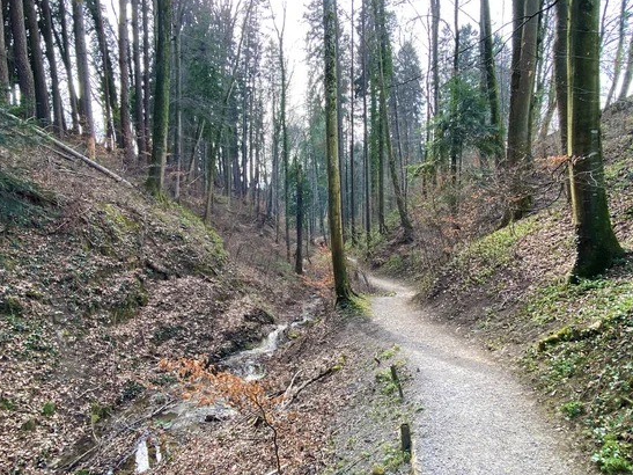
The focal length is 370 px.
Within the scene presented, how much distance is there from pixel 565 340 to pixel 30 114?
52.3ft

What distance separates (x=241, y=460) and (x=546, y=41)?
26096 mm

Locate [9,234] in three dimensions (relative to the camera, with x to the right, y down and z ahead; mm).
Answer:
(-7083, -63, 8553)

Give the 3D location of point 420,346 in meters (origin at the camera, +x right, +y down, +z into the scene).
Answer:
(2.04, 2.14, 7.14)

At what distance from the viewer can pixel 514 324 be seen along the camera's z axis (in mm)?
6362

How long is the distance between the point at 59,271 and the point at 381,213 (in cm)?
1860

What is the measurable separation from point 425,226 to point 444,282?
9.00ft

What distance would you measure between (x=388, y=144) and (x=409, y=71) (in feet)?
51.6

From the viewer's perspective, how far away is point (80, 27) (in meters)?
14.2

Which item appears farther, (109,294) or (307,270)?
(307,270)

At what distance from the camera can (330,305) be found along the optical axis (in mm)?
13333

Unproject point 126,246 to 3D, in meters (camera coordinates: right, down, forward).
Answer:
(-5.71, 0.27, 11.11)

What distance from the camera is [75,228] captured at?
9910mm

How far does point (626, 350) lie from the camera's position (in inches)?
152

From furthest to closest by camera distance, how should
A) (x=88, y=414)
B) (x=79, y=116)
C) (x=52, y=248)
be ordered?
(x=79, y=116) → (x=52, y=248) → (x=88, y=414)

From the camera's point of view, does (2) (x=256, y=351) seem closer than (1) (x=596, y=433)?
No

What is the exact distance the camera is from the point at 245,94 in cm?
2860

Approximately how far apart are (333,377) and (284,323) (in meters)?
7.39

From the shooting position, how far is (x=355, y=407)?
5494 mm

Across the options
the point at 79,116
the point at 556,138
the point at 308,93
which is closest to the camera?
the point at 556,138

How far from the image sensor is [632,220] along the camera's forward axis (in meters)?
6.71

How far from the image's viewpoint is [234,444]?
5.77 meters

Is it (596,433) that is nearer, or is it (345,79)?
(596,433)
